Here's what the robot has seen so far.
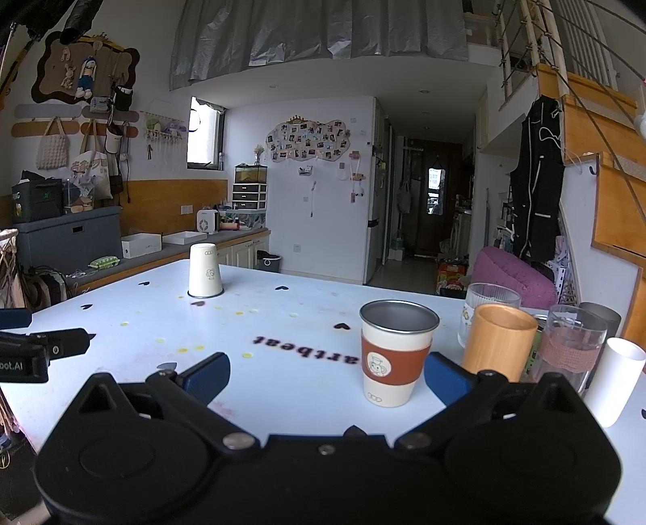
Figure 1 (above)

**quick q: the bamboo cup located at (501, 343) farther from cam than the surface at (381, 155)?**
no

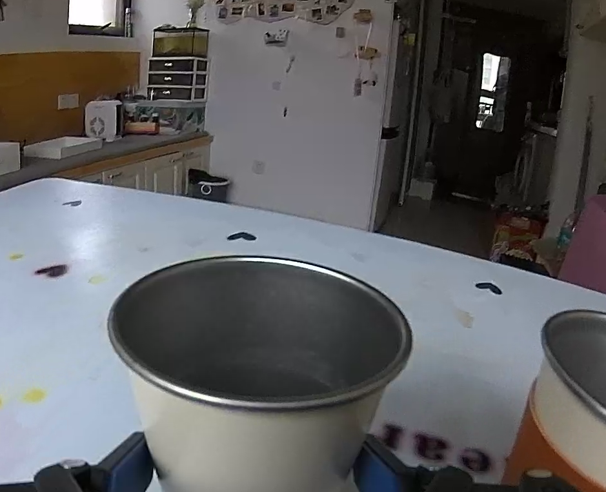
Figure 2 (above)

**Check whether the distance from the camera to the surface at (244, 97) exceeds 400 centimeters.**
no

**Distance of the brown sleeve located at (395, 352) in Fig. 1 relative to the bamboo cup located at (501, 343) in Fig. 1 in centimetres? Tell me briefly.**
roughly 10.0 centimeters

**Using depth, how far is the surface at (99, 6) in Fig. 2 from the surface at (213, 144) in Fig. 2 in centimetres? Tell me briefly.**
119.1 centimeters

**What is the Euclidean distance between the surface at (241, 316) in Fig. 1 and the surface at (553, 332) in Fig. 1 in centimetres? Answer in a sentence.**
I'd say 46.3 centimeters.

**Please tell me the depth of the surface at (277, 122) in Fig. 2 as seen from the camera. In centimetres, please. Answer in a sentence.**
The camera is 280.4 centimeters from the surface at (277, 122) in Fig. 2.

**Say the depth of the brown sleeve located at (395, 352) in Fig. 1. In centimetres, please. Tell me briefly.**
Approximately 27.1 centimeters.

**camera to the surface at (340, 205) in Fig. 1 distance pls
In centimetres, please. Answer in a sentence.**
I'd estimate 286.7 centimeters.

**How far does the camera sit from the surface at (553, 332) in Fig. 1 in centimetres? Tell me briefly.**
Roughly 23.4 centimeters.

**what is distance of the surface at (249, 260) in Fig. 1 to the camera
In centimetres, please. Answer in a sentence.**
It's 288.7 centimeters away.

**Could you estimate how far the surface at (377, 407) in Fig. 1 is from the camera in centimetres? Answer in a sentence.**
The surface at (377, 407) in Fig. 1 sits about 30.4 centimeters away.

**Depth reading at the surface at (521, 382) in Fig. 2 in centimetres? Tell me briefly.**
Approximately 28.9 centimeters.

